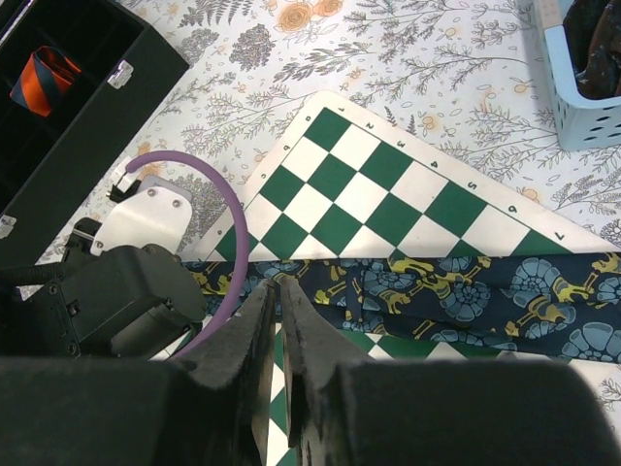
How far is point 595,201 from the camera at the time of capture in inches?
12.99

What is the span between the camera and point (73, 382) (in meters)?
0.032

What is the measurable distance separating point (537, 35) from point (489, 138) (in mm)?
103

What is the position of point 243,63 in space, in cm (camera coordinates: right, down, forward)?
(-8.0, -19.9, 48.9)

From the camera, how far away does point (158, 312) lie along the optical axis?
0.223 metres

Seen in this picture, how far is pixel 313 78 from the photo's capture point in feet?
1.473

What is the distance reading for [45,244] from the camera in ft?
1.684

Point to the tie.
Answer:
(466, 292)

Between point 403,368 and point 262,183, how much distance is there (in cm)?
40.8

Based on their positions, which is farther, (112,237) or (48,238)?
(48,238)

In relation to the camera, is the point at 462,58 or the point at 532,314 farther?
the point at 462,58

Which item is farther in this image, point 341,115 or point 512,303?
point 341,115

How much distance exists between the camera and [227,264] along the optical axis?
1.334ft

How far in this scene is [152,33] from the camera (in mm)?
454

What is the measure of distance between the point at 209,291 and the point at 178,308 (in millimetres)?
180

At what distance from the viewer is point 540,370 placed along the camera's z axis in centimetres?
3.5

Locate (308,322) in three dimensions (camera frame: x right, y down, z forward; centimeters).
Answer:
(-0.1, 2.2, 10.3)

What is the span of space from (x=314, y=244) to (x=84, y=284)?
8.65 inches
